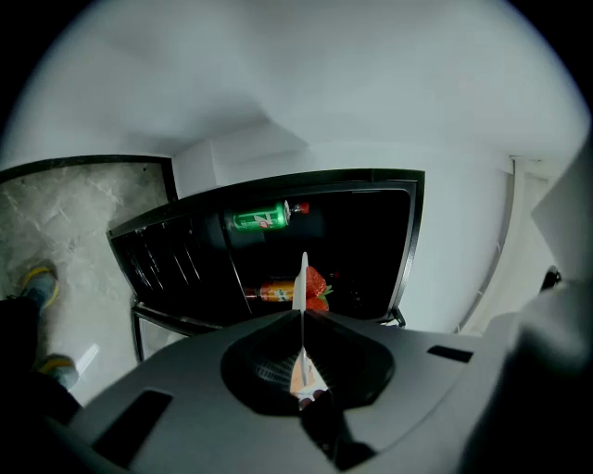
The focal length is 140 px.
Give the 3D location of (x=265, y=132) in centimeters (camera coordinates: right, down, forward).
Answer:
(-12.8, -42.4, 47.5)

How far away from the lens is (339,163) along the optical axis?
0.506 meters

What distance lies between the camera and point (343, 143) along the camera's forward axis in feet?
1.555

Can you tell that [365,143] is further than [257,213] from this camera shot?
Yes

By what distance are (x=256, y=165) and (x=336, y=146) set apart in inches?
13.25

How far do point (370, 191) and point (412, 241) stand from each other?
0.432ft

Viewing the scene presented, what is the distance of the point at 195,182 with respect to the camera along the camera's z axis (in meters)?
0.584

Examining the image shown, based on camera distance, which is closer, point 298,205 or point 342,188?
point 342,188

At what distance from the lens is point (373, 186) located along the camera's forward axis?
194 millimetres

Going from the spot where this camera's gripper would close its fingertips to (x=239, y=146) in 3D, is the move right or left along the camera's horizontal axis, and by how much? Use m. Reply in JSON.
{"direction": "left", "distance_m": 0.253}

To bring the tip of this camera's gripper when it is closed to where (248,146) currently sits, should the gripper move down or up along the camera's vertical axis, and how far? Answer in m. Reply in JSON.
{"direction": "up", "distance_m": 0.436}

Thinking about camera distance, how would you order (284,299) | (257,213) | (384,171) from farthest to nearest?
(284,299), (257,213), (384,171)

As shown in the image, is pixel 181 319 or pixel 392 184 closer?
pixel 392 184

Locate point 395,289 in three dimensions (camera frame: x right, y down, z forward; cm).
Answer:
(21.8, 11.4, 26.6)

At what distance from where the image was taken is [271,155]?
515mm

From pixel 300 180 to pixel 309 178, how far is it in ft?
0.042

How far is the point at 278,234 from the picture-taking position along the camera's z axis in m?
0.470

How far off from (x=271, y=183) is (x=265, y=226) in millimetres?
99

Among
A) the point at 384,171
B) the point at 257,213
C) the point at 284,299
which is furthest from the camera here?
the point at 284,299

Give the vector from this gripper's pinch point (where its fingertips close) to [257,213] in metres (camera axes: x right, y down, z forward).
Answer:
(-0.087, -0.103, 0.157)

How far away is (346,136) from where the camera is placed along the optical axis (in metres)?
0.459

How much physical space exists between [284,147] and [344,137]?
0.779ft

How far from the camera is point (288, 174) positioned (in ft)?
0.655

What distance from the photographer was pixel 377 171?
0.606 ft

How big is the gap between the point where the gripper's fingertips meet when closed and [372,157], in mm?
614

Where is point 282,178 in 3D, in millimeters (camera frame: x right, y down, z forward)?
(-23, -91, 201)

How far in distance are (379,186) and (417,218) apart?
9.8 centimetres
